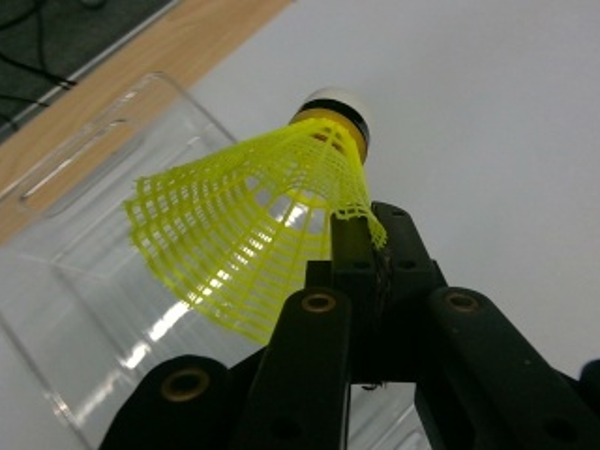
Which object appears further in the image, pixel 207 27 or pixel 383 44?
pixel 207 27

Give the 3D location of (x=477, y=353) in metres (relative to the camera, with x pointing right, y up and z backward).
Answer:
(0.026, -0.019, -0.059)

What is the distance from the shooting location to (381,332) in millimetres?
78

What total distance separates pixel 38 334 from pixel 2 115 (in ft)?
3.580

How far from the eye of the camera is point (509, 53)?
12.08 inches

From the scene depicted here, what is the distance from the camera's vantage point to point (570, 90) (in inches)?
11.52

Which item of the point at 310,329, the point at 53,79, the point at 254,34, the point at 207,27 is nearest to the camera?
the point at 310,329

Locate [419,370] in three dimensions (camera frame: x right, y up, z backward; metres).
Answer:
(0.023, -0.028, -0.078)

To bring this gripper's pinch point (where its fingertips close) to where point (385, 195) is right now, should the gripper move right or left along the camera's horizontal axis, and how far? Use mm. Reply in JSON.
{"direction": "right", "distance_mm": 44}

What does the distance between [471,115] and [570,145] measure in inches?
2.92

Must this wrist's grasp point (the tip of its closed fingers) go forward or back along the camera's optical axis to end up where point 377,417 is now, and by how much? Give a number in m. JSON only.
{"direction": "forward", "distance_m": 0.141}

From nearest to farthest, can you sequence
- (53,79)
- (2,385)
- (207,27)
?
1. (2,385)
2. (207,27)
3. (53,79)

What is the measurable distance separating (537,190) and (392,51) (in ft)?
0.505

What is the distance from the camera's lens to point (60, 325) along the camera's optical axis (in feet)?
0.973

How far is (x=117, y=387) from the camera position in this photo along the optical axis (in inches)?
11.04

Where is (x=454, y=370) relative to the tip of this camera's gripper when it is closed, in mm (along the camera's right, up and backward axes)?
(6, -16, 51)

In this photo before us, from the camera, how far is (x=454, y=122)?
0.976 feet

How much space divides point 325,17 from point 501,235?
0.734ft

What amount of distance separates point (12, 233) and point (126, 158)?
0.332 feet

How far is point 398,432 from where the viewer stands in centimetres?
24.9

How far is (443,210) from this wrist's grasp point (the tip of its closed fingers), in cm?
19.0

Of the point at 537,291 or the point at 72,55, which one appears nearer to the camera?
the point at 537,291

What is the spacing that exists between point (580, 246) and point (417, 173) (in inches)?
4.77

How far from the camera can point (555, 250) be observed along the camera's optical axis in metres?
0.265

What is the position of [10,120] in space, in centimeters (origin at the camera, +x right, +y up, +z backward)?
(-76.4, 27.6, -111.9)

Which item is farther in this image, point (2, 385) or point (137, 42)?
point (137, 42)

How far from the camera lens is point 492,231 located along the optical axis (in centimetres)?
27.3
